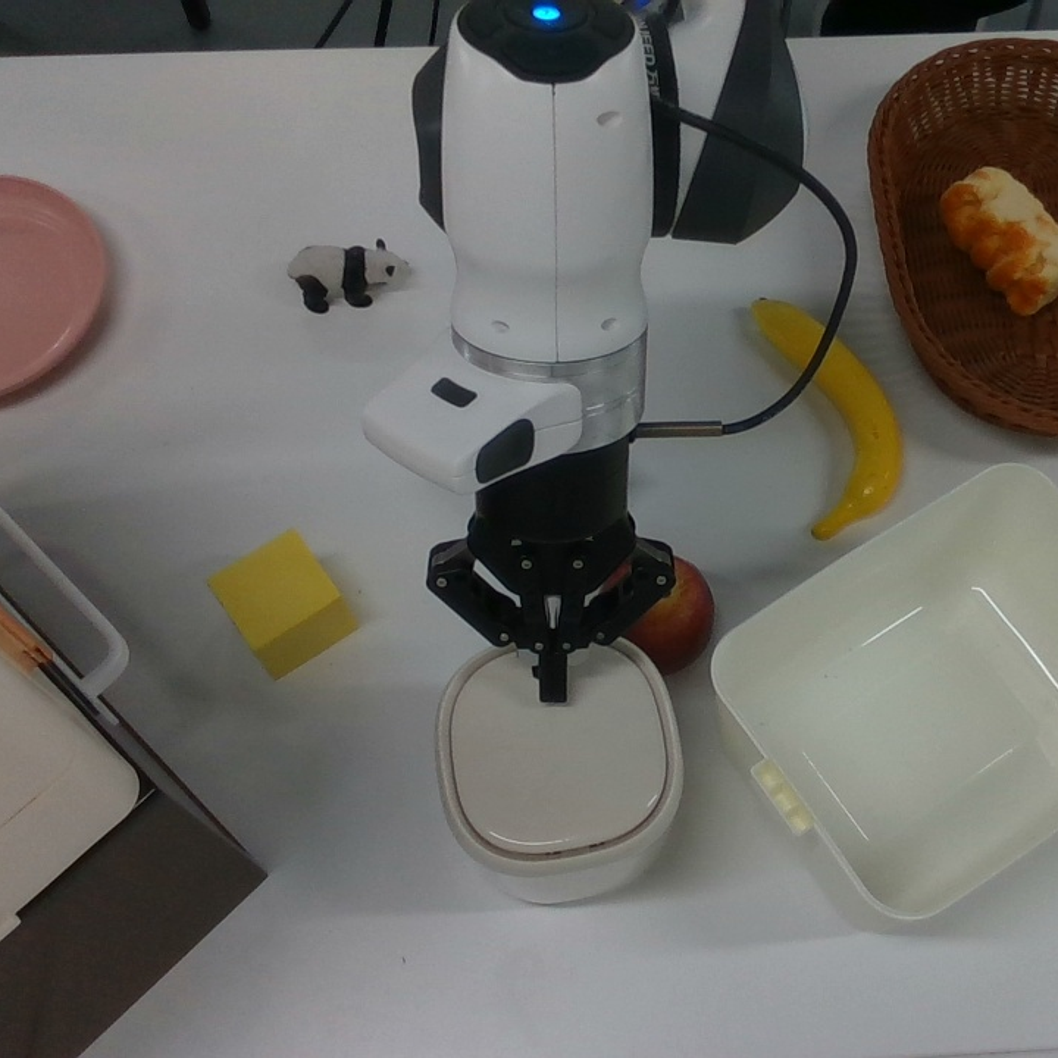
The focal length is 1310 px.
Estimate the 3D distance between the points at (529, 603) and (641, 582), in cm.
5.7
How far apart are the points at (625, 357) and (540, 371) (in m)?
0.039
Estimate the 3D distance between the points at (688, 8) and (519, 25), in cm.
16.2
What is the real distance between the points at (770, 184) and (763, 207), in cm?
1.3
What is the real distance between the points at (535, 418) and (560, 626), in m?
0.160
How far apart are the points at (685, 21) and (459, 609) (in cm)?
30.4
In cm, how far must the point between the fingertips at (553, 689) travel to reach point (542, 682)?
2.0
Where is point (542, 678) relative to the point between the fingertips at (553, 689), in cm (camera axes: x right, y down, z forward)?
-0.4, -0.9, -2.1
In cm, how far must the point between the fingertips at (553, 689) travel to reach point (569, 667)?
2.6
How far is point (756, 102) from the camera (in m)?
0.587
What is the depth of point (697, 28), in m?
0.595
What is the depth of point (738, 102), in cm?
58.5
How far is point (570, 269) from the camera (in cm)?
52.4
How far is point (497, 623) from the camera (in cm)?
67.3
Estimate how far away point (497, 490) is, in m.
0.605
